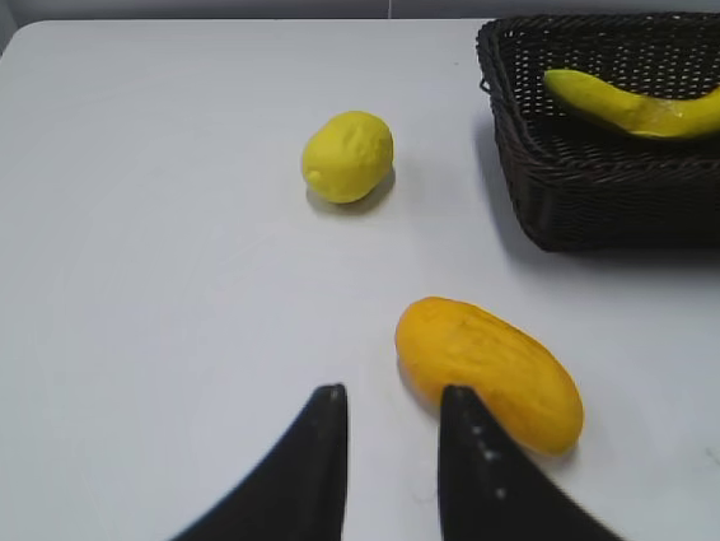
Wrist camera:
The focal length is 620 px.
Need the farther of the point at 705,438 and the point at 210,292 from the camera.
the point at 210,292

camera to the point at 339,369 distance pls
36 cm

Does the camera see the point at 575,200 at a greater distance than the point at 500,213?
nope

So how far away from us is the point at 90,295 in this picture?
40 cm

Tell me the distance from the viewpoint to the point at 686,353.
37 cm

